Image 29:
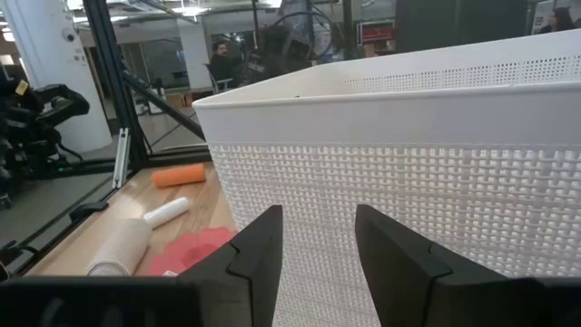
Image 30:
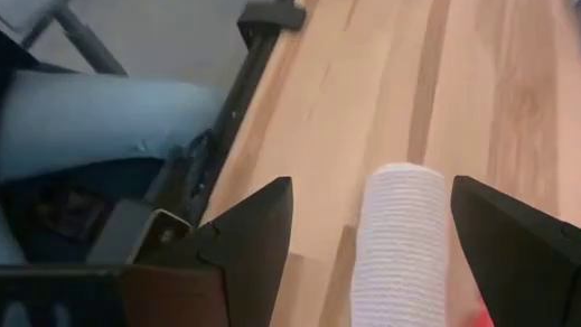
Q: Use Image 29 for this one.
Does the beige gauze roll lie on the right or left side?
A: Left
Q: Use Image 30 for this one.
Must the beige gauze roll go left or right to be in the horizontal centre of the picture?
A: Left
